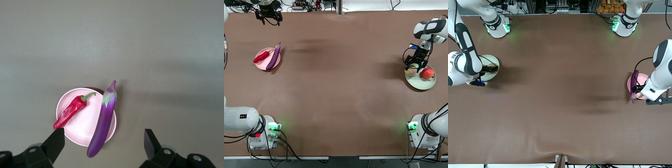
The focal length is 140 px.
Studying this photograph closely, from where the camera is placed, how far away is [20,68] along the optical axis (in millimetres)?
457

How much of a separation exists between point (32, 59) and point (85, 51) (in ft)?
0.61

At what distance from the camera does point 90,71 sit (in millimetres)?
414

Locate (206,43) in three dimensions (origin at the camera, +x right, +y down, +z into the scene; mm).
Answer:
(236, -106, 340)

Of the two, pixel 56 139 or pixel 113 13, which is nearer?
pixel 56 139

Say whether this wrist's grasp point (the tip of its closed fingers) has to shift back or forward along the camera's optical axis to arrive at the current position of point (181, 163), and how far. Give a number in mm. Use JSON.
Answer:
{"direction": "back", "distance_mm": 66}

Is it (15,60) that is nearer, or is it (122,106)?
(122,106)

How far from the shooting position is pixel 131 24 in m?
0.36

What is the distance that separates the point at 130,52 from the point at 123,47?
0.081ft

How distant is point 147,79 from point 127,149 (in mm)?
240

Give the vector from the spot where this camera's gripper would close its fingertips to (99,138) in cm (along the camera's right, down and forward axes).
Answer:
(-2.8, 8.3, 21.1)

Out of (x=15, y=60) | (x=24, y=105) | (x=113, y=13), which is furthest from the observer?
(x=24, y=105)

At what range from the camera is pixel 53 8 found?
1.295ft

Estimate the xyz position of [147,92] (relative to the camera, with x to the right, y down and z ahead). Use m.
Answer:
(0.098, 0.021, 0.395)

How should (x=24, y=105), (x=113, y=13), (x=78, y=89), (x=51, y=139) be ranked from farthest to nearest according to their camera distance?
1. (x=24, y=105)
2. (x=78, y=89)
3. (x=113, y=13)
4. (x=51, y=139)

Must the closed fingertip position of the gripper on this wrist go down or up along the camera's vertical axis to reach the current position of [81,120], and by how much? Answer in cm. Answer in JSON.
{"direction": "down", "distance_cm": 5.4}

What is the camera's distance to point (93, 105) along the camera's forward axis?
0.43 metres

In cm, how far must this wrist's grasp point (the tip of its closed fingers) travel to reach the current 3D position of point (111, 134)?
26.5

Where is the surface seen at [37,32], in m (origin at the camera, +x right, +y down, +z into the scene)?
(-0.235, -0.166, 0.419)

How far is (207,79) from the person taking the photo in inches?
14.06

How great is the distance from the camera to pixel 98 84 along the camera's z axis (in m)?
0.42

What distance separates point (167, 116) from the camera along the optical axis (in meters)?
0.40

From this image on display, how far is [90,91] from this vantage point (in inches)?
16.29

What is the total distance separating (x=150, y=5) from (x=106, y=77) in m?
0.23

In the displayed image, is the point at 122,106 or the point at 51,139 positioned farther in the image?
the point at 122,106

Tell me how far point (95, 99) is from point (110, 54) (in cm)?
14.5

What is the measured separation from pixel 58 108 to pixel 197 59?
0.43 m
